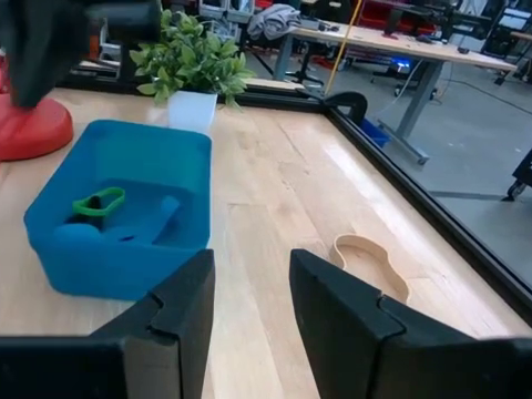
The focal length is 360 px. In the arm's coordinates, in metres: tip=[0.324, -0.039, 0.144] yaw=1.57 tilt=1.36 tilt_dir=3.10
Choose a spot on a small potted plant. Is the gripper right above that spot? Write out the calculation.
Small potted plant: pixel (193, 64)
Where the gripper would land: below the image
Error right in the image ≈ -0.034 m
Error up in the image ≈ 0.387 m
Image right, in the arm's axes = (cos(yaw), sin(yaw)) = (cos(1.57), sin(1.57)) = (0.001, 1.000)
Image up, in the arm's axes = (-sin(yaw), cos(yaw)) = (-1.000, 0.001)
Move = error right * image right + error up * image up = -0.034 * (0.001, 1.000) + 0.387 * (-1.000, 0.001) = (-0.387, -0.034) m
New position = tip + move = (0.324, -0.039) + (-0.387, -0.034) = (-0.063, -0.073) m
Length of the move = sqrt((-0.387)^2 + (-0.034)^2) = 0.388 m
Lined up (within 0.02 m)? 0.388 >= 0.02, so no
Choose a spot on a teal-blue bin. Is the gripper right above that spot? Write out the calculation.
Teal-blue bin: pixel (149, 160)
Where the gripper would land: below the image
Error right in the image ≈ -0.069 m
Error up in the image ≈ 0.281 m
Image right, in the arm's axes = (cos(yaw), sin(yaw)) = (cos(1.57), sin(1.57)) = (0.001, 1.000)
Image up, in the arm's axes = (-sin(yaw), cos(yaw)) = (-1.000, 0.001)
Move = error right * image right + error up * image up = -0.069 * (0.001, 1.000) + 0.281 * (-1.000, 0.001) = (-0.281, -0.069) m
New position = tip + move = (0.324, -0.039) + (-0.281, -0.069) = (0.043, -0.108) m
Length of the move = sqrt((-0.281)^2 + (-0.069)^2) = 0.289 m
Lined up (within 0.02 m)? 0.289 >= 0.02, so no
